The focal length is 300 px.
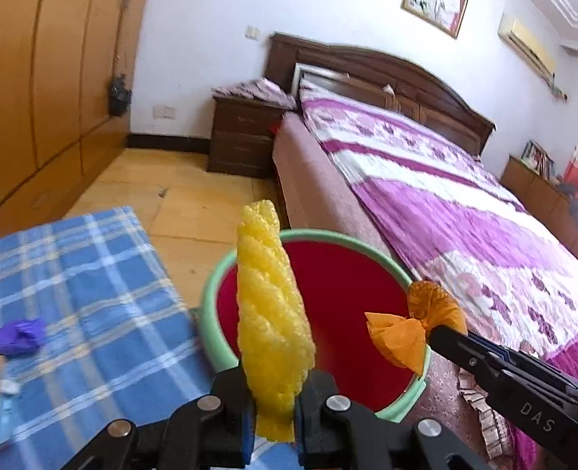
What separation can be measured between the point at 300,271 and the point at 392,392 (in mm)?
194

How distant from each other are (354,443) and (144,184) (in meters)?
1.777

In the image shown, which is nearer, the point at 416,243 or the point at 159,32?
the point at 416,243

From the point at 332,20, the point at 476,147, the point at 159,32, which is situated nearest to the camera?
the point at 159,32

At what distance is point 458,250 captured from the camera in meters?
0.580

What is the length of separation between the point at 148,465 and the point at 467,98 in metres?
2.884

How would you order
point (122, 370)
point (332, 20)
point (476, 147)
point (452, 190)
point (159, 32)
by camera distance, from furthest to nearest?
point (476, 147)
point (332, 20)
point (159, 32)
point (452, 190)
point (122, 370)

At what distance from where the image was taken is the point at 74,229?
1.059 ft

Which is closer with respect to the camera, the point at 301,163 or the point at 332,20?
the point at 301,163

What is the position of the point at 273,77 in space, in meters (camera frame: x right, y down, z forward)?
(-0.097, -1.108, 1.855)

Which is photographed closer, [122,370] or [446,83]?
[122,370]

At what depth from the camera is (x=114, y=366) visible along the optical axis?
197 mm

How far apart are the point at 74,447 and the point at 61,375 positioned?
67mm

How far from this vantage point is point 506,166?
247.4 cm

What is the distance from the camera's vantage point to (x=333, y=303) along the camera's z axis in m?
0.412

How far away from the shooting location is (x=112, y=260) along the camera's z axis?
298mm

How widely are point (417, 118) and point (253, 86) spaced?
127.2 centimetres

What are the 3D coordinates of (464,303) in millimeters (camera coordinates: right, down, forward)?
(324, 115, 463)

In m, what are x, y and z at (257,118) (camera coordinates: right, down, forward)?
(-0.185, -0.713, 1.705)

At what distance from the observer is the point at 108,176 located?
1.556 m

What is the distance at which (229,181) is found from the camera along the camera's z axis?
182.2cm

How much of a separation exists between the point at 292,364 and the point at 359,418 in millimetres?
25

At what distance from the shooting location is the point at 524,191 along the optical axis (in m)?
2.229
